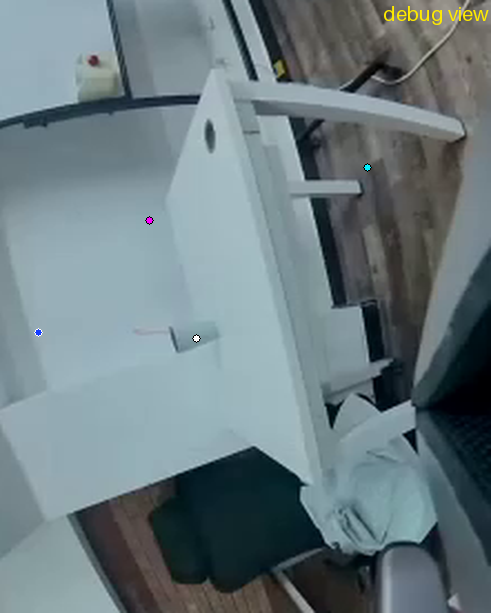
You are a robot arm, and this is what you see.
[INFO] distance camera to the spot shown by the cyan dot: 125 cm
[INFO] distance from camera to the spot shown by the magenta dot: 129 cm
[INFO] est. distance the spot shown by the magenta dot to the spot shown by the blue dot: 57 cm
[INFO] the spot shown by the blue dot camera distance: 110 cm
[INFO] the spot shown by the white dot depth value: 89 cm
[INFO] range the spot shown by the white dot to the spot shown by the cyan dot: 93 cm
